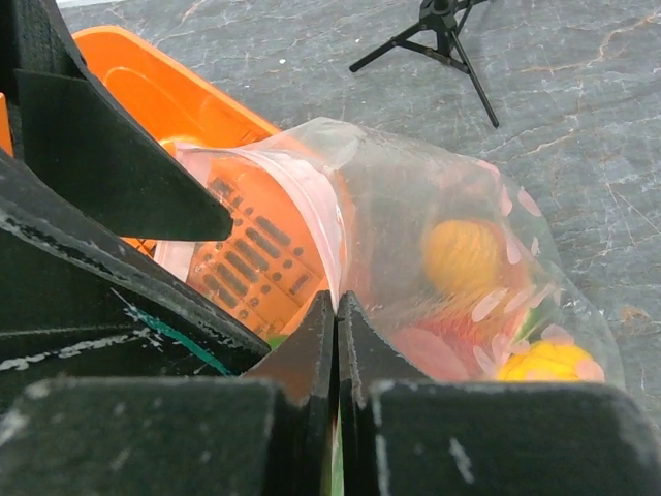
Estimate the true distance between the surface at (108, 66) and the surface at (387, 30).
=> Roughly 31.5 centimetres.
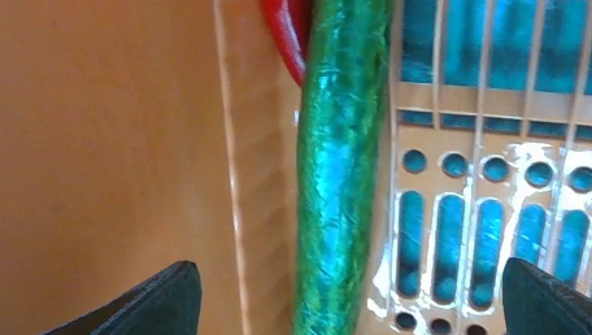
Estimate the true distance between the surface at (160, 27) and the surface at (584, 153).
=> Roughly 14.7 centimetres.
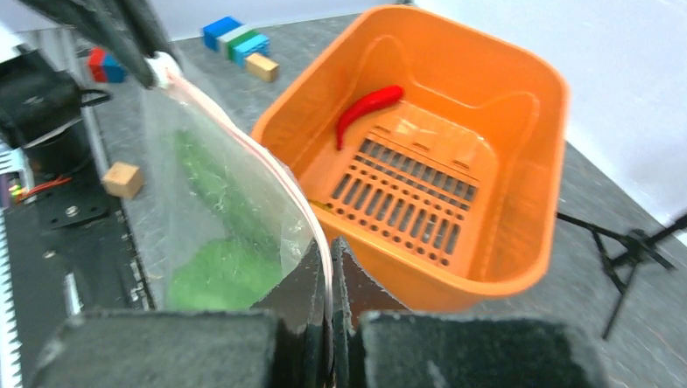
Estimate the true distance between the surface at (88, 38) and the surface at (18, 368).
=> Roughly 33.0 centimetres.
